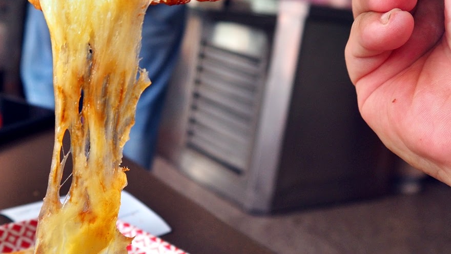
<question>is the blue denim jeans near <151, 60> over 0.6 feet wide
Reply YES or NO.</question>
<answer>YES</answer>
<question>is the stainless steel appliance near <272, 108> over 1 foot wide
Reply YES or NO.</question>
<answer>YES</answer>
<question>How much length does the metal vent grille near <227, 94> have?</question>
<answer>1.5 feet</answer>
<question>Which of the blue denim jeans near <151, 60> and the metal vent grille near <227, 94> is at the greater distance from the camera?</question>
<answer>the metal vent grille</answer>
